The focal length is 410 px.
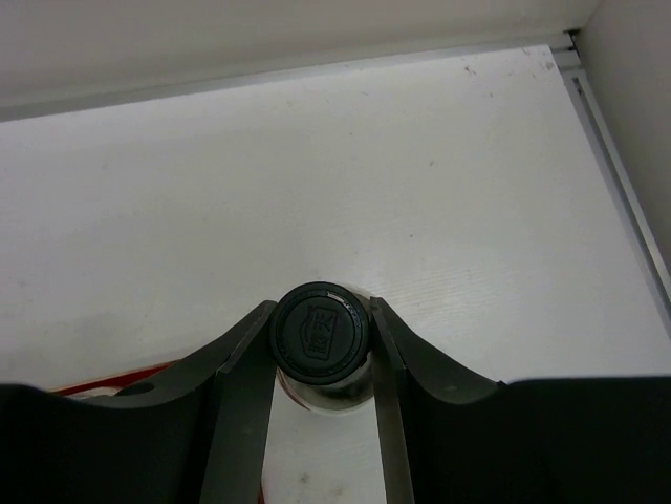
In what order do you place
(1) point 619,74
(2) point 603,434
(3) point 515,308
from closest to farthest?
(2) point 603,434, (3) point 515,308, (1) point 619,74

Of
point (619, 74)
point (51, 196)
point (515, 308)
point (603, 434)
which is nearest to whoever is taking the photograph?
point (603, 434)

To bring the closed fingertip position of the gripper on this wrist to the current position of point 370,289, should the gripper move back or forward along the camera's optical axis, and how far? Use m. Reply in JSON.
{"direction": "forward", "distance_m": 0.268}

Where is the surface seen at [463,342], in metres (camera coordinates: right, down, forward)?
(0.124, 0.085, 0.402)

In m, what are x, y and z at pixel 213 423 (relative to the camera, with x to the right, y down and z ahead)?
(-0.022, 0.029, 0.072)

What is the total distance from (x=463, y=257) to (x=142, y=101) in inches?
16.20

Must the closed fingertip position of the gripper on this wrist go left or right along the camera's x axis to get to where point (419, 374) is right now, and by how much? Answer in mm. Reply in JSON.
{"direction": "right", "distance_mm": 21}

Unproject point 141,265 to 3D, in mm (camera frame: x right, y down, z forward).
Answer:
(-202, 10, 423)

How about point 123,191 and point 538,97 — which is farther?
point 538,97

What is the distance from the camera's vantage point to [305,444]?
374mm

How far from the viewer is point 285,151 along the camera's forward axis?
0.46 m

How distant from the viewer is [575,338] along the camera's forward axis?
405 millimetres

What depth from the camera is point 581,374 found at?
1.295ft

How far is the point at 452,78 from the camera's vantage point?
49.6 cm

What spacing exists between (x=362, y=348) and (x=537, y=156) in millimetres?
429

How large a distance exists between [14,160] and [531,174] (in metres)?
0.58

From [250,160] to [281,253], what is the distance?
0.381 feet

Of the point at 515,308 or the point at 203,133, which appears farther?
the point at 203,133

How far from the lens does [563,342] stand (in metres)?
0.40

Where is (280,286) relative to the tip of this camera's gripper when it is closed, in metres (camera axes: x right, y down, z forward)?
(-0.052, 0.011, 0.268)

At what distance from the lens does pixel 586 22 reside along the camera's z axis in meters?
0.52

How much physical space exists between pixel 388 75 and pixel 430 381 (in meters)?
0.49

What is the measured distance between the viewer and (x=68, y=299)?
41.1cm

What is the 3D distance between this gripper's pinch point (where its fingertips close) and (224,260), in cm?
29.7

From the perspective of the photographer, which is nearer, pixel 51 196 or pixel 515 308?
pixel 515 308

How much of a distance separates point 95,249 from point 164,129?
15.4 cm

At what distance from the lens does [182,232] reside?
0.43 meters
